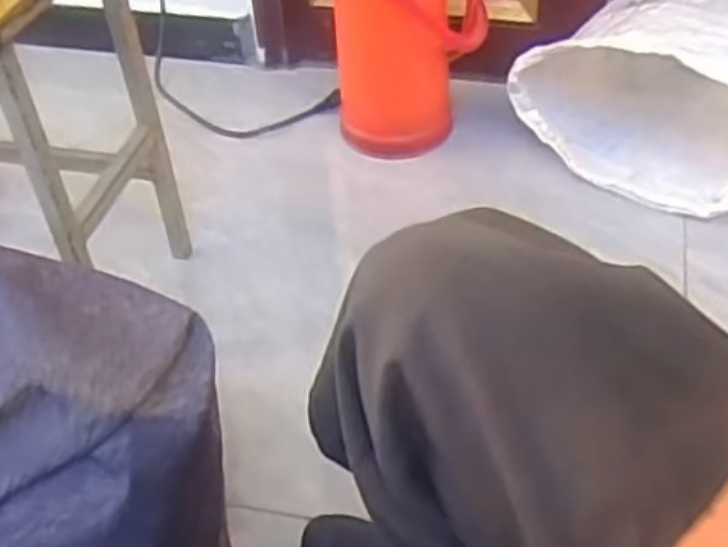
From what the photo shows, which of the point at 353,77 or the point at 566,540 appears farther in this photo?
the point at 353,77

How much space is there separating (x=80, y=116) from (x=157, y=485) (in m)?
1.002

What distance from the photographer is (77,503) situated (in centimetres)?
52.9

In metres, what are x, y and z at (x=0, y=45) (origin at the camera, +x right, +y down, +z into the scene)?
(-0.286, -0.180, 0.749)

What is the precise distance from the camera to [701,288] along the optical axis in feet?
3.706

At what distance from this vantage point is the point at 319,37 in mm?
1436

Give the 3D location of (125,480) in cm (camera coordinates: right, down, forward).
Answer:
(-13.4, 11.7, 53.3)

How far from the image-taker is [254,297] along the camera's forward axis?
113.4cm

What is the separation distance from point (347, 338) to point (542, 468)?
0.349 feet

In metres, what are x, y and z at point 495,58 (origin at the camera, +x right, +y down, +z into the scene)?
(0.206, -0.334, 1.446)

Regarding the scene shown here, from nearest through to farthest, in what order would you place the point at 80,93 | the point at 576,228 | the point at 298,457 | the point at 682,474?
the point at 682,474, the point at 298,457, the point at 576,228, the point at 80,93

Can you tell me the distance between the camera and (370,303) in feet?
1.419

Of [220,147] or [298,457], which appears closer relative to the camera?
[298,457]

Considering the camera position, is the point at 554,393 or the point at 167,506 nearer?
the point at 554,393

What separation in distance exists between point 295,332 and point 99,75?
0.640 metres

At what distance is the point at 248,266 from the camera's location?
1.173 meters

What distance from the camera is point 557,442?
1.257 ft

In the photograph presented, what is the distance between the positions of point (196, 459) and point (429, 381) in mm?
260

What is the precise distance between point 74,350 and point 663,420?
323 mm

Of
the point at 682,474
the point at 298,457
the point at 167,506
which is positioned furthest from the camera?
the point at 298,457

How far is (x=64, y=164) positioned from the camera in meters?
1.101

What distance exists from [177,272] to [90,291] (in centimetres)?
59.1

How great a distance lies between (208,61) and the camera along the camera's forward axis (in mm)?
1490
